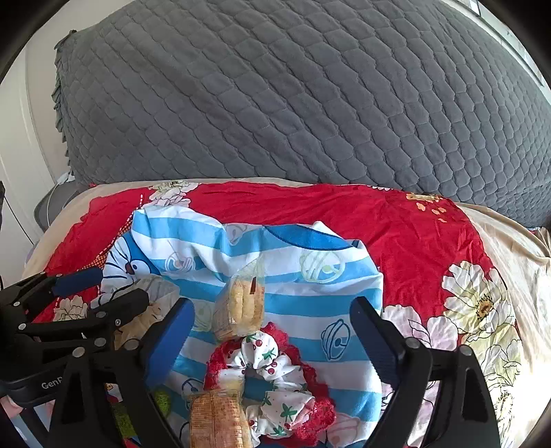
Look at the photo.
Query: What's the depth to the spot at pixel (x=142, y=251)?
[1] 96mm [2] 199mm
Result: [2] 199mm
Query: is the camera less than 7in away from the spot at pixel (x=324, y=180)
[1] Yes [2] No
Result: [2] No
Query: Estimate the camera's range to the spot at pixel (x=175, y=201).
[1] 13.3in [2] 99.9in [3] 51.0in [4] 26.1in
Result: [1] 13.3in
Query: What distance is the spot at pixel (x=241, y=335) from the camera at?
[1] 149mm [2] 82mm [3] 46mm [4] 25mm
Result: [1] 149mm
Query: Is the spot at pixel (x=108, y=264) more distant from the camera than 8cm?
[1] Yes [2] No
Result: [1] Yes
